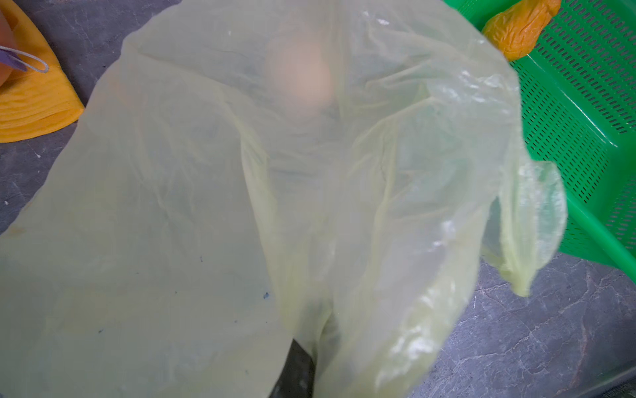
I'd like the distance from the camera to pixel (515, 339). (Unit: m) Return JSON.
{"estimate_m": 0.279}
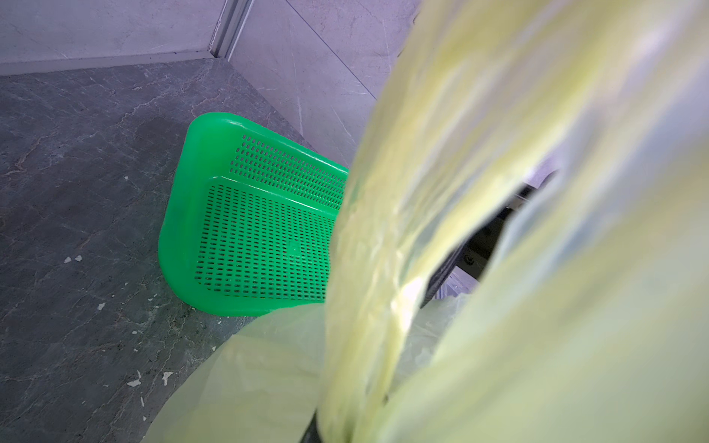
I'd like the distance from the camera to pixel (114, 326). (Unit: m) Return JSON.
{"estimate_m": 0.243}
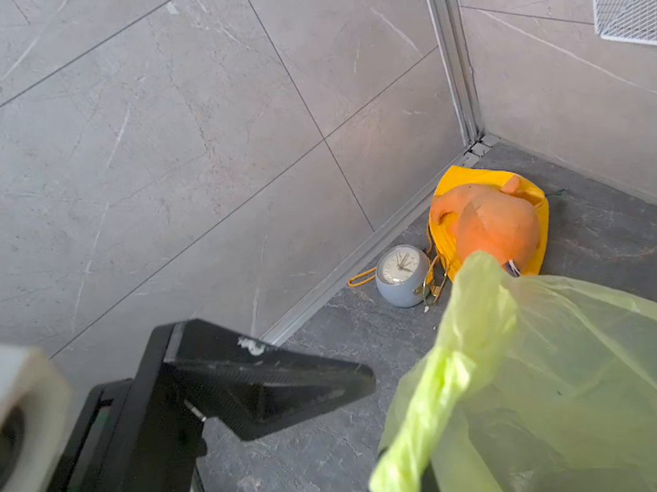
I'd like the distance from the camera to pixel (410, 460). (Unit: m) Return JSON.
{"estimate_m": 0.076}
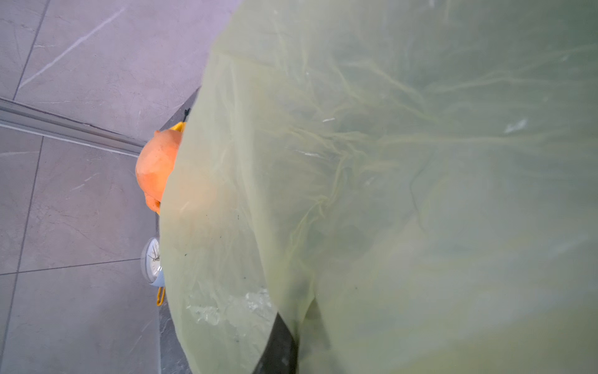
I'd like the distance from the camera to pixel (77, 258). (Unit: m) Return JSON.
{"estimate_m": 0.421}
